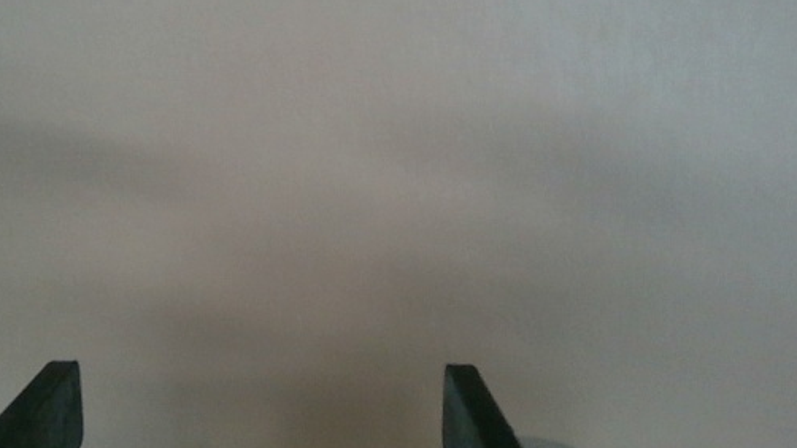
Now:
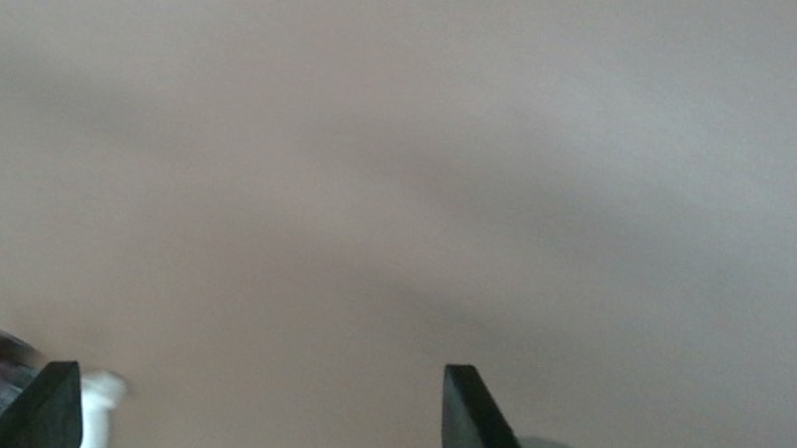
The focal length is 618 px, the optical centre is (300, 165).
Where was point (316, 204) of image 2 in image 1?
out of view
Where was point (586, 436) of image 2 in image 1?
[364, 194]
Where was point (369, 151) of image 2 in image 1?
out of view
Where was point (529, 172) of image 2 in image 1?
out of view
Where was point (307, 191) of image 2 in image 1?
out of view
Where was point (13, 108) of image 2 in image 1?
out of view
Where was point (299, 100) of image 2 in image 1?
out of view
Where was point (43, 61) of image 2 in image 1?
out of view
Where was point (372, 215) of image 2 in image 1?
out of view
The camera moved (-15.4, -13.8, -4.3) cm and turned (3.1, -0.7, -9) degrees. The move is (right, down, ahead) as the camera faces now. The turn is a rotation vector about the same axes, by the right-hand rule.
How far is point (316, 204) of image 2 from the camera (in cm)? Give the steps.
In image 1: out of view, so can't triangulate
Estimated depth ≈ 37.9 cm
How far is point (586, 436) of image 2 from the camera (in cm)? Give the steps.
In image 1: (364, 194)
Lens distortion: small
With the camera's turn undone = (364, 194) rotated by (-3.1, 0.7, 9) degrees = (364, 238)
Disparity in x = 364 - 586 = -222 px
Pixels from centre = 364 - 300 = 64 px
Depth = (focal length * move right - pixels from centre * move ahead) / disparity = (618 * (-15.4) - 64 * (-4.3)) / (-222) = (-9517.2 - (-275.2)) / (-222) = -9242 / (-222) = 41.6 cm
